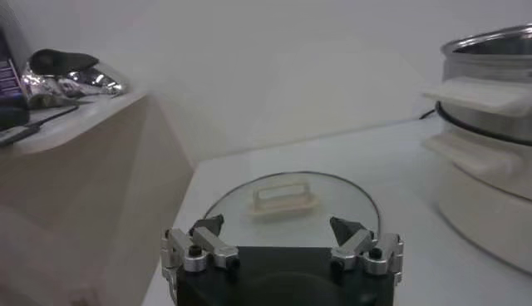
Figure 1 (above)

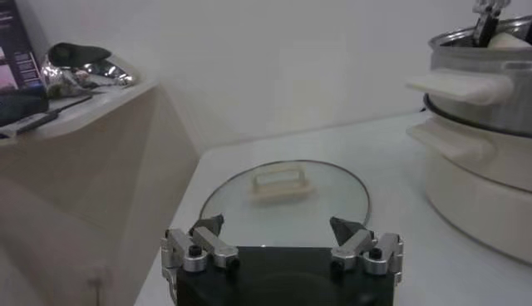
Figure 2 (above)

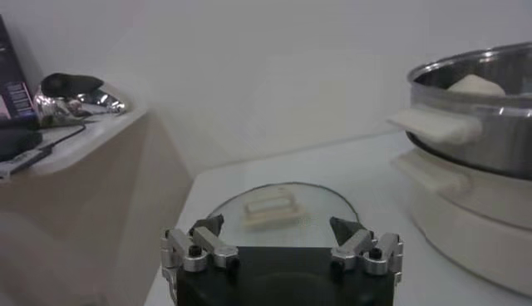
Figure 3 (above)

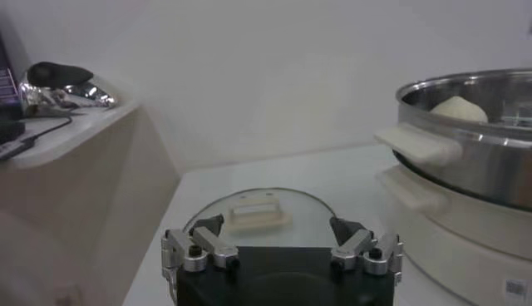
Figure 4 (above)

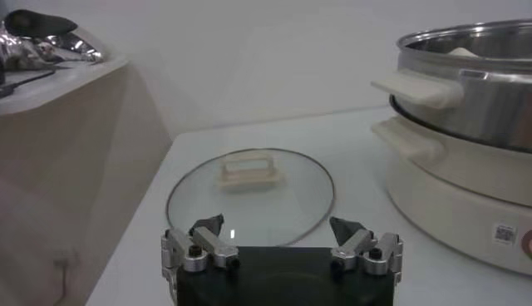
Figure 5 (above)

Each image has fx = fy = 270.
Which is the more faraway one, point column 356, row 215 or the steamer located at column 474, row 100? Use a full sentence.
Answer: Of point column 356, row 215 and the steamer located at column 474, row 100, the camera is farther from point column 356, row 215.
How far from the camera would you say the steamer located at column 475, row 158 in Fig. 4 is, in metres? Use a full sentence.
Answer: The steamer located at column 475, row 158 in Fig. 4 has a depth from the camera of 0.250 m.
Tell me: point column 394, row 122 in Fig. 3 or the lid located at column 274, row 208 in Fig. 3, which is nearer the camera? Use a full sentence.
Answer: Out of point column 394, row 122 in Fig. 3 and the lid located at column 274, row 208 in Fig. 3, closest to the camera is point column 394, row 122 in Fig. 3.
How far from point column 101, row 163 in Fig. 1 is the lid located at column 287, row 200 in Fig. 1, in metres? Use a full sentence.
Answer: The Euclidean distance from the lid located at column 287, row 200 in Fig. 1 to point column 101, row 163 in Fig. 1 measures 0.535 m.
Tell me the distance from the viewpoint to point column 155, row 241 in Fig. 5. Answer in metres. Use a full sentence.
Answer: The estimated depth of point column 155, row 241 in Fig. 5 from the camera is 0.394 m.
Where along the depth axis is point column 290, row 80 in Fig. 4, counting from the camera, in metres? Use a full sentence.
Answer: Point column 290, row 80 in Fig. 4 sits 0.667 m from the camera.
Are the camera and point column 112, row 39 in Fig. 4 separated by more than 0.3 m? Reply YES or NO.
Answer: YES.
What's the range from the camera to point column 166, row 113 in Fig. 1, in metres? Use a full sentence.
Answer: From where the picture was taken, point column 166, row 113 in Fig. 1 is about 0.655 m away.
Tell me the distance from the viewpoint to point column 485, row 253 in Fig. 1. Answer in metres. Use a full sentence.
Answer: Point column 485, row 253 in Fig. 1 lies at roughly 0.318 m from the camera.
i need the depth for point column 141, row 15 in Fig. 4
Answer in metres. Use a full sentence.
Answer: In camera coordinates, point column 141, row 15 in Fig. 4 has a depth of 0.592 m.
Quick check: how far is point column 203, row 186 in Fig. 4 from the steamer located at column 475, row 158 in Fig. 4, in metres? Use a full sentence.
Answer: Between point column 203, row 186 in Fig. 4 and the steamer located at column 475, row 158 in Fig. 4, the distance is 0.532 m.
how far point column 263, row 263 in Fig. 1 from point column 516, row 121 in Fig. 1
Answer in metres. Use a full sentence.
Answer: The segment joining point column 263, row 263 in Fig. 1 and point column 516, row 121 in Fig. 1 has a length of 0.252 m.
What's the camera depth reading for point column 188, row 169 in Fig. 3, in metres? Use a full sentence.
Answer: The camera sees point column 188, row 169 in Fig. 3 at a depth of 0.748 m.
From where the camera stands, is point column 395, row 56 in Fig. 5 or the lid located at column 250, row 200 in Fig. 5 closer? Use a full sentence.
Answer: Of the two, point column 395, row 56 in Fig. 5 and the lid located at column 250, row 200 in Fig. 5, the one nearest the camera is the lid located at column 250, row 200 in Fig. 5.
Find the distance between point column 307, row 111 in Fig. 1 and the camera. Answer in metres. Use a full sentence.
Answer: From the look of it, point column 307, row 111 in Fig. 1 is 0.673 m from the camera.
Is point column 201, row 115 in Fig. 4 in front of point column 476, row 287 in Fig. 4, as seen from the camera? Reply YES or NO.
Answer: NO.
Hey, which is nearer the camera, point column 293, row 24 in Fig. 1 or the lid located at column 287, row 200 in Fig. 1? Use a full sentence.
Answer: Comparing point column 293, row 24 in Fig. 1 with the lid located at column 287, row 200 in Fig. 1, the nearer to the camera is the lid located at column 287, row 200 in Fig. 1.
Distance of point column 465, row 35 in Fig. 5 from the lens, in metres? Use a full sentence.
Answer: Measured from the camera, point column 465, row 35 in Fig. 5 is 0.393 m away.
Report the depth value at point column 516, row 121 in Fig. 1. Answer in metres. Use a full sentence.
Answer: From the lens, point column 516, row 121 in Fig. 1 is about 0.236 m away.
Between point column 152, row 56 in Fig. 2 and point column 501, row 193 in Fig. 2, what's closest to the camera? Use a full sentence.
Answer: When point column 152, row 56 in Fig. 2 and point column 501, row 193 in Fig. 2 are compared by distance to the camera, the closer is point column 501, row 193 in Fig. 2.
